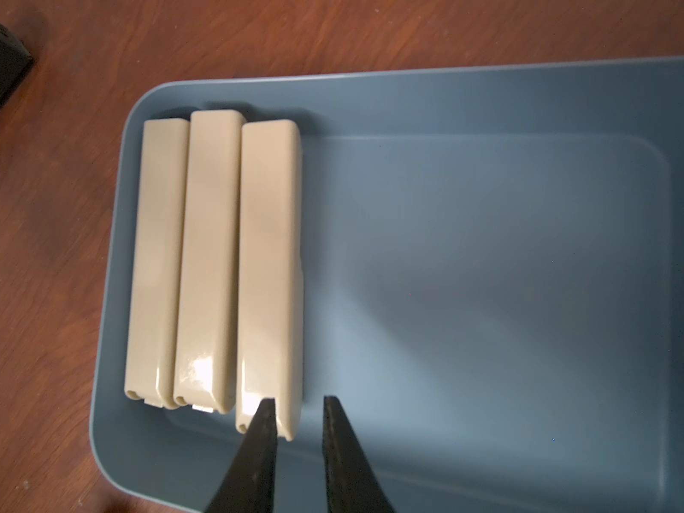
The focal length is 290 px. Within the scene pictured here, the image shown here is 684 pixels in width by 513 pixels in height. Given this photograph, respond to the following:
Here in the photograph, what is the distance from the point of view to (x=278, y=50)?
0.565ft

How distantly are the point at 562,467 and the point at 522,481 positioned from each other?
0.061ft

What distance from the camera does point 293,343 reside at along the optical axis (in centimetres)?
13.3

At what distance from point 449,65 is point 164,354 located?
0.207 m

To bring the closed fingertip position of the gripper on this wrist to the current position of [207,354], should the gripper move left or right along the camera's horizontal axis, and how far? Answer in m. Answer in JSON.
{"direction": "left", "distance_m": 0.054}

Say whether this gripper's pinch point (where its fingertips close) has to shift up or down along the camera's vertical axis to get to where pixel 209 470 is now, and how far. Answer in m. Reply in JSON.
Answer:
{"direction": "down", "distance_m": 0.057}

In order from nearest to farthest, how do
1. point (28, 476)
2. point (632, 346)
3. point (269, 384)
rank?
1. point (269, 384)
2. point (632, 346)
3. point (28, 476)

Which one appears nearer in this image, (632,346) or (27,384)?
(632,346)

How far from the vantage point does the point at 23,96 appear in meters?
0.191

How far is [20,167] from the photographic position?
0.186 meters

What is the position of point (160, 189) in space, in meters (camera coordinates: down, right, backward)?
(-0.032, -0.092, -0.134)

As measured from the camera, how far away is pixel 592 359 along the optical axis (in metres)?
0.151

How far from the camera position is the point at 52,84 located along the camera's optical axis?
0.189 m

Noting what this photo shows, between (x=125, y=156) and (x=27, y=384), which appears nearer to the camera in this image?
(x=125, y=156)

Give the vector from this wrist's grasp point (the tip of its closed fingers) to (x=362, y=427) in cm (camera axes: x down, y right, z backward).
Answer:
(3.6, 2.2, -6.3)

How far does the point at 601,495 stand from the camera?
14.8 centimetres

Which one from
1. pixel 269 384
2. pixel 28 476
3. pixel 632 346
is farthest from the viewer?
pixel 28 476

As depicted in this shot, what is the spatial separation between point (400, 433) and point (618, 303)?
0.117m

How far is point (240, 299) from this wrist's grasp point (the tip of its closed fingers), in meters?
0.061

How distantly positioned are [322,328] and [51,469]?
208mm

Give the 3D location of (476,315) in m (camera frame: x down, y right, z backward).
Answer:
(0.028, 0.067, -0.157)

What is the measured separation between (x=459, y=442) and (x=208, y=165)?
0.181 meters

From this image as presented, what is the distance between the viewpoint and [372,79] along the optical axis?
12.5 centimetres

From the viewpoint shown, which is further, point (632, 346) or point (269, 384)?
point (632, 346)

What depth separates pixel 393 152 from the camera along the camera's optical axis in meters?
0.162

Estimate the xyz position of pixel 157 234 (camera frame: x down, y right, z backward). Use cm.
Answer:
(-1.0, -9.3, -13.4)

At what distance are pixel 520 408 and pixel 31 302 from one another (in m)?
0.309
